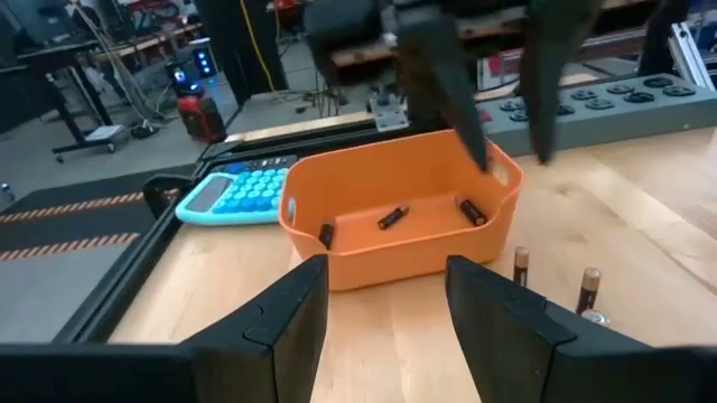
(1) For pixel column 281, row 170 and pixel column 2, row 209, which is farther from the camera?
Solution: pixel column 2, row 209
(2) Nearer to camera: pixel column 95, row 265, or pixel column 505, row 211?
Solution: pixel column 505, row 211
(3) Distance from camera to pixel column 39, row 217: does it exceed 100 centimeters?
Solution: yes
